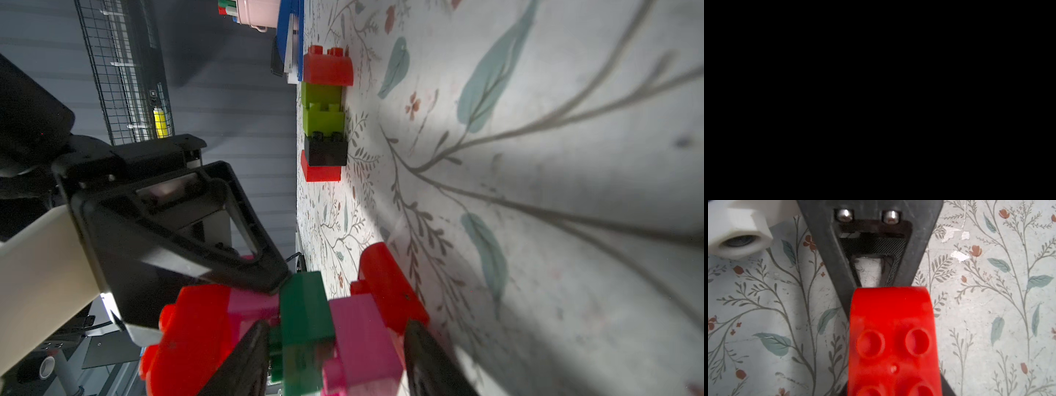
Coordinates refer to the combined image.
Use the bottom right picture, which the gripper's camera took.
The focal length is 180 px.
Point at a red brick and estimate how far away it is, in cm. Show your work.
Pixel: (893, 354)
Opposite edges: (849, 363), (938, 363)
Apparent size = 938 − 849 = 89 px
Physical size ≈ 3.2 cm
Depth = focal length × physical size / apparent size = 180 × 3.2 / 89 = 6.5 cm
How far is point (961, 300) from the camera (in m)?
0.17
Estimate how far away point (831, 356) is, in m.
0.15
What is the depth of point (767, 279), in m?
0.16
